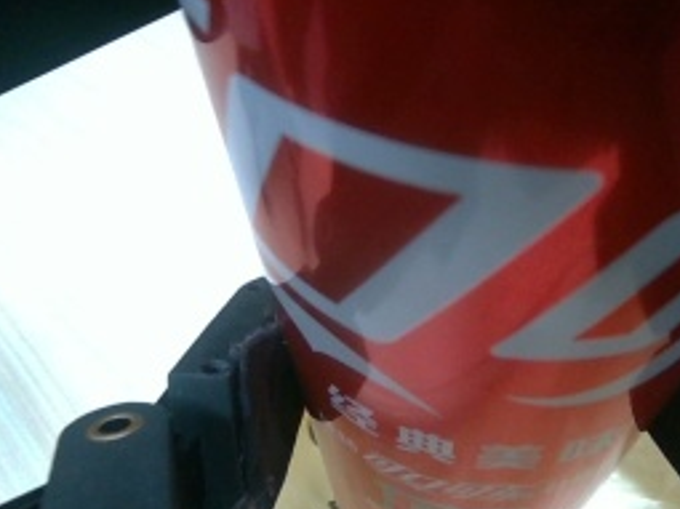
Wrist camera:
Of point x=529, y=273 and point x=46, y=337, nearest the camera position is point x=529, y=273.
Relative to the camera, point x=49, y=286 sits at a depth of 32.1 centimeters.
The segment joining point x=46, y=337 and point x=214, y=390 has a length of 26.6 centimeters.
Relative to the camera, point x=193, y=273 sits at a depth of 31.5 centimeters.
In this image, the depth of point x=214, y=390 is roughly 7.0 centimeters.
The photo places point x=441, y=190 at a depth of 4.3 centimeters.
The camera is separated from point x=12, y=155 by 38.2 centimeters.
